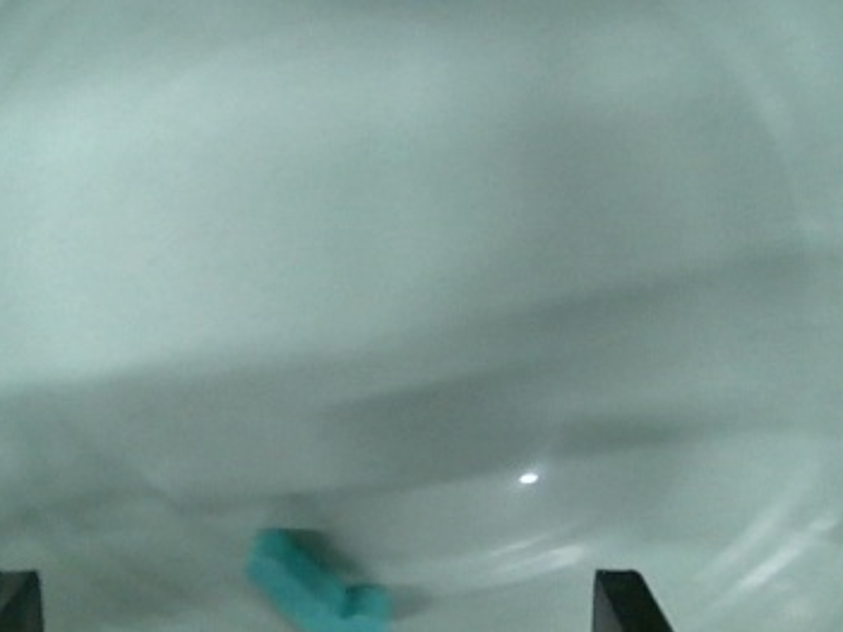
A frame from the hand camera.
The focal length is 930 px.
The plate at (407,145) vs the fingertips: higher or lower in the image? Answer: The plate at (407,145) is higher in the image.
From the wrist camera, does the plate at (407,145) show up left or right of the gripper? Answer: That's right.
